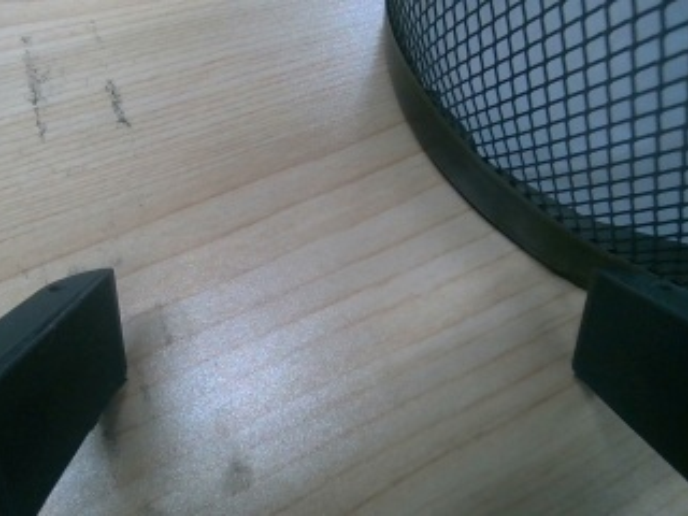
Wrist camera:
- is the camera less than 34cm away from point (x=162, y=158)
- Yes
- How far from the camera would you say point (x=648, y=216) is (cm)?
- 13.5cm
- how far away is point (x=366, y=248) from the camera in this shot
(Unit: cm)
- 15.1cm
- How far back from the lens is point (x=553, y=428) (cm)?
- 13.7cm
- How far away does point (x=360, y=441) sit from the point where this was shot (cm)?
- 12.7cm
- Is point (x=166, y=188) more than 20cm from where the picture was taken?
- No
